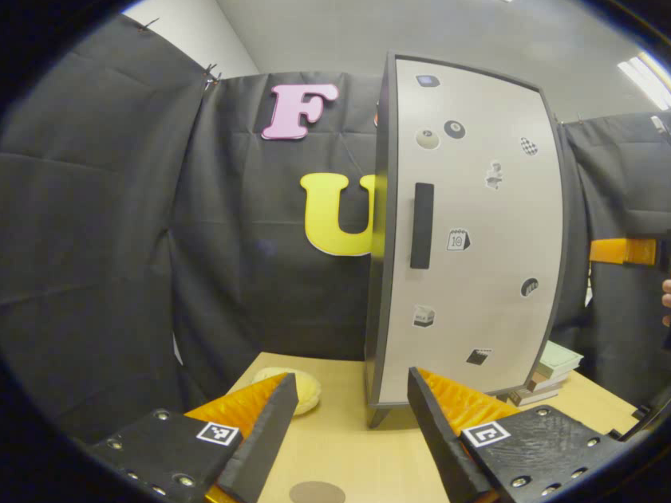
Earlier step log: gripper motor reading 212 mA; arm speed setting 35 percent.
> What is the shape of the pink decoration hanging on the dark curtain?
It is shaped like the capital letter F.
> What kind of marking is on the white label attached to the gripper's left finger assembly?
A black-and-white square fiducial marker
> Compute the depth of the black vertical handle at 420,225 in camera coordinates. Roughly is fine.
About 0.39 meters
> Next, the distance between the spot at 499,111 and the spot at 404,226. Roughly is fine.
About 0.36 meters
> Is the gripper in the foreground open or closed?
The gripper is open.
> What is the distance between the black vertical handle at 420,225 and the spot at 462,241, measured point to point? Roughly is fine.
About 0.08 meters
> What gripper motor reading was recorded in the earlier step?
212 mA
